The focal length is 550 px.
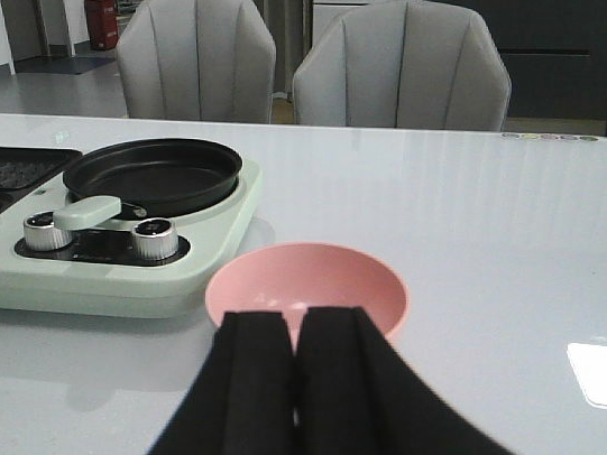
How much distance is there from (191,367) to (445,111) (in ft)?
3.426

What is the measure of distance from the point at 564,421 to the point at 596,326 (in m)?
0.113

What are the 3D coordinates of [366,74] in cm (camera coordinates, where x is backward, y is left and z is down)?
(-131.5, -15.0, -36.7)

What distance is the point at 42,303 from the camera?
39.9 cm

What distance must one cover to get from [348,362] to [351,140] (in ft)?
2.499

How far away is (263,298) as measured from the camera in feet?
1.324

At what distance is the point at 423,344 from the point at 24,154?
19.02 inches

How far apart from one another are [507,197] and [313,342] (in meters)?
0.596

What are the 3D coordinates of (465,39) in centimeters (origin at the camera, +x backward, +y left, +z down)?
(-123.4, -35.9, -41.9)

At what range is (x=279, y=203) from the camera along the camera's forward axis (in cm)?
63.0

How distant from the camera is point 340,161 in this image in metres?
0.753

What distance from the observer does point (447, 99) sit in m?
1.271

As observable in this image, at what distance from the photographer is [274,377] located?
9.2cm

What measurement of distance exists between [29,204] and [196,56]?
139.9 centimetres

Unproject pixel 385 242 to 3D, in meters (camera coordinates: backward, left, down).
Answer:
(-0.549, -0.080, 0.015)

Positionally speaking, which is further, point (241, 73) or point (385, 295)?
point (241, 73)

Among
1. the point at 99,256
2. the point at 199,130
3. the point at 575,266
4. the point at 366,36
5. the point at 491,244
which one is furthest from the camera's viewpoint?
the point at 366,36

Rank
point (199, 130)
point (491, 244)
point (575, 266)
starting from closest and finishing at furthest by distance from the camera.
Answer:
point (575, 266)
point (491, 244)
point (199, 130)

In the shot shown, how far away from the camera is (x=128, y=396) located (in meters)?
0.361

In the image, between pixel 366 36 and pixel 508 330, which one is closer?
pixel 508 330

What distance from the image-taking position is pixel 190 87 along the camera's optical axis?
5.870 ft

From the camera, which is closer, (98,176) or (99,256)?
(99,256)

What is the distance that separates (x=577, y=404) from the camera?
1.180 feet
